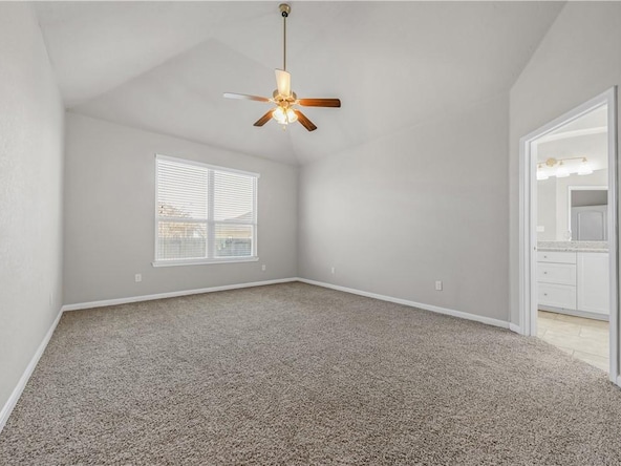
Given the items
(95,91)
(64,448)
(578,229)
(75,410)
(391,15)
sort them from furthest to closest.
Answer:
(578,229), (95,91), (391,15), (75,410), (64,448)

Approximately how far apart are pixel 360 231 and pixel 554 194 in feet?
10.1

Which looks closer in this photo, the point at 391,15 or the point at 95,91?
the point at 391,15

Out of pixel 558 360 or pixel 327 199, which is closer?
pixel 558 360

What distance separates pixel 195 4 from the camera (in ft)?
8.16

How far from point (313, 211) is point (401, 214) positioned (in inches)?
83.4

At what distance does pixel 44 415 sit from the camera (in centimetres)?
157

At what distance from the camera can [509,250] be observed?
10.3 ft

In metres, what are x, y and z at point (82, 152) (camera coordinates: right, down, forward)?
(-3.06, -1.08, 3.84)

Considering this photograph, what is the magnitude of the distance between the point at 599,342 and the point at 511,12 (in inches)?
125

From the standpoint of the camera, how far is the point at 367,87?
3816 millimetres

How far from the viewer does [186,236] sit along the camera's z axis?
486 cm

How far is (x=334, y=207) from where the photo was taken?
543 centimetres

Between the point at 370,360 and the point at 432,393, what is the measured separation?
1.85 feet

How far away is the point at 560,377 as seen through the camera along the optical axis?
81.1 inches

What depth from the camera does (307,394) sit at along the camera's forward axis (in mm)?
1800

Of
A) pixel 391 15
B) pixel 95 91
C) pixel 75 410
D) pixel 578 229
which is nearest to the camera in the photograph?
pixel 75 410

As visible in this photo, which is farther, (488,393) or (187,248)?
(187,248)

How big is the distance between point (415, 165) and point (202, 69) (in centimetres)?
313

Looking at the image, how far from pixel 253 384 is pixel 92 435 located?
2.81 ft

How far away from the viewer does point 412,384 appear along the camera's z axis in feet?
6.30

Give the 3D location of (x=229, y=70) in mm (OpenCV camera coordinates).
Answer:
(-1076, -2143, 3797)

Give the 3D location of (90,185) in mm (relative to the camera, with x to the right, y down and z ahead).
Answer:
(-2994, -650, 3902)
